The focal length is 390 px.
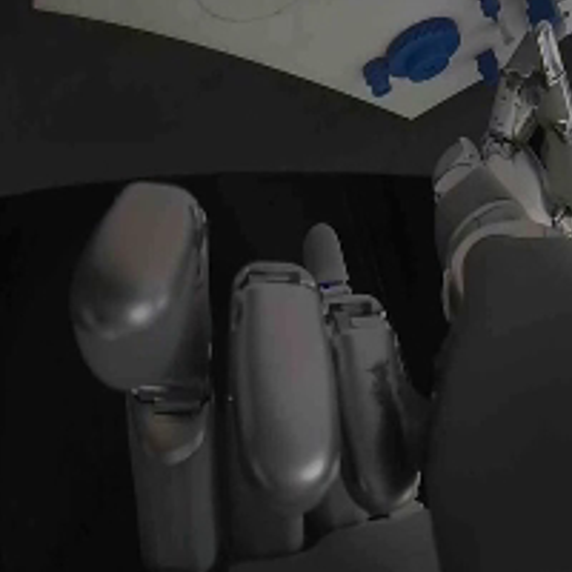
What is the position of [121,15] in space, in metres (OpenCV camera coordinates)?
(-0.084, -0.098, 0.165)

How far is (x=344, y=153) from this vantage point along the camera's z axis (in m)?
0.470

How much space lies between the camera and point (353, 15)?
0.218 m

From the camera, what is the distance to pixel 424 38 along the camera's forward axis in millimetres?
239

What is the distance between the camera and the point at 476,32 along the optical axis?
266 millimetres

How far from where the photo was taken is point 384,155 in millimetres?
532

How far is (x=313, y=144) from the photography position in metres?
0.414

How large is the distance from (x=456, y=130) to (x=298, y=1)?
40.7 cm

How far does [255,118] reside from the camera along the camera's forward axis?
0.316 metres

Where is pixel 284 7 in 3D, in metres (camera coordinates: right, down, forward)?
(-0.008, -0.121, 0.196)

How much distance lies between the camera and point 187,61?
22.1 centimetres

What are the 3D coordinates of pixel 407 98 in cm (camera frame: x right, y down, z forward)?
(11.7, -15.5, 36.3)

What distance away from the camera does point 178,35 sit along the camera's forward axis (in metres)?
0.193
